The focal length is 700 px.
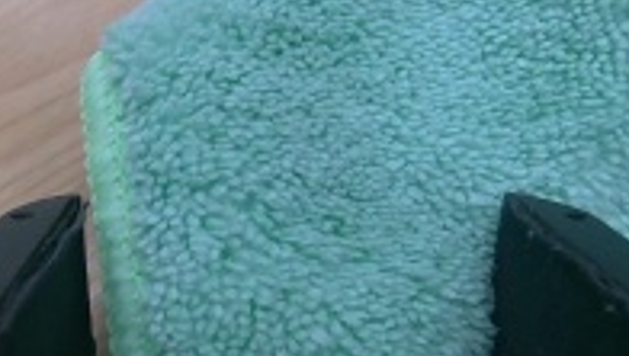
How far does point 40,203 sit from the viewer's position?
90 mm

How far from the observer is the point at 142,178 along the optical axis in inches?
3.86

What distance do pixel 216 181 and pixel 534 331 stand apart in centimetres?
4.6

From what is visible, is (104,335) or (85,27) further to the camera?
(85,27)

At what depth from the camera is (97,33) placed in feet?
0.450

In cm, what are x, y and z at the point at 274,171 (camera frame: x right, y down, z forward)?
(-0.6, -0.1, 10.1)

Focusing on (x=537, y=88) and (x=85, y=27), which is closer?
(x=537, y=88)

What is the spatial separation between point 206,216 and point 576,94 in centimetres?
5.9

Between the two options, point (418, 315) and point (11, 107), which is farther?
point (11, 107)

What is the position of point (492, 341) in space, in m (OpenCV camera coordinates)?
(0.024, 0.022, 0.094)

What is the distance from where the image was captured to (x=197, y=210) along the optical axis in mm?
96

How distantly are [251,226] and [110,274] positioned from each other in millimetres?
21

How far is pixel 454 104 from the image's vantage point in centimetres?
11.0

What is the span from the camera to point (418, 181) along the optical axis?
103 millimetres

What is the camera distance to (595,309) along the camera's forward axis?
75mm

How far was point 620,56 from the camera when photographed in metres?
0.114

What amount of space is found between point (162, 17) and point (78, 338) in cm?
5.3

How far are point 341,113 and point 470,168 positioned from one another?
20 millimetres

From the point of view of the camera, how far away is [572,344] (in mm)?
78

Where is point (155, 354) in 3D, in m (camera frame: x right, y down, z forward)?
(-0.021, 0.023, 0.088)

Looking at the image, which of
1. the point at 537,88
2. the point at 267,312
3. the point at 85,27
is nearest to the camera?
the point at 267,312

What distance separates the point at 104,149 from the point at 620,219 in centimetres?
7.4

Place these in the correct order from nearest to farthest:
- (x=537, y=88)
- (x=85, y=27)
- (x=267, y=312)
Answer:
(x=267, y=312), (x=537, y=88), (x=85, y=27)
